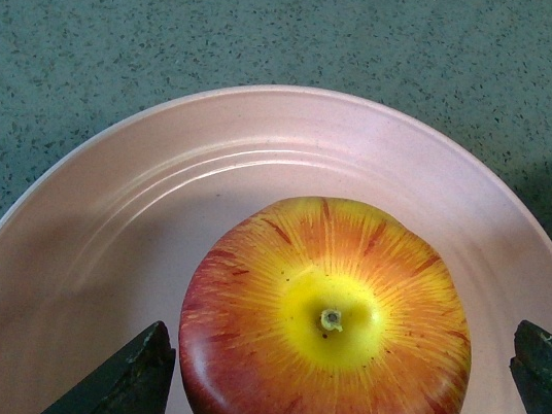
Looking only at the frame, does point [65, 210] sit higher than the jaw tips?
Yes.
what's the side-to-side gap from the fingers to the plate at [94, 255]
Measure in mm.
78 millimetres to the left.
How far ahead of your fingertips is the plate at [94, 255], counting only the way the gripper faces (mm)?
Approximately 41 millimetres.
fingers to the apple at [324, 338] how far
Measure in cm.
Approximately 2.1 centimetres.
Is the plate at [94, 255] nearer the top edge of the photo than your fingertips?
Yes.
